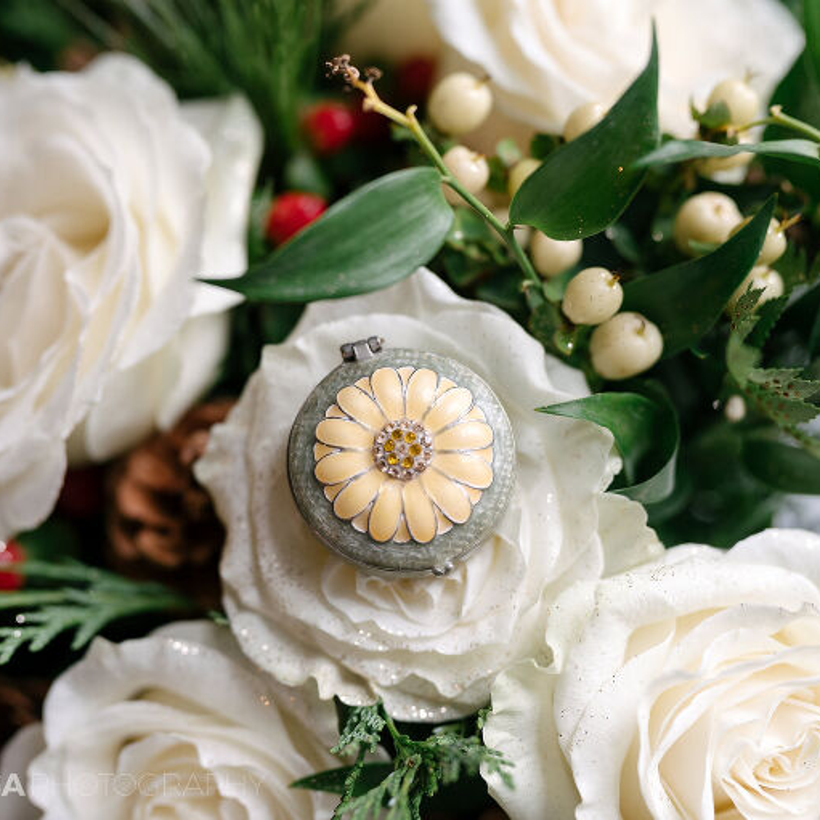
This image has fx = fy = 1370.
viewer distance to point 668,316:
23 centimeters
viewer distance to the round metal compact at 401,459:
22 centimeters
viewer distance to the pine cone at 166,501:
27 centimeters
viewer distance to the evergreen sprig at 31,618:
24 centimeters
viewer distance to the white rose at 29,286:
26 centimeters
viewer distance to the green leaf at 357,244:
22 centimeters
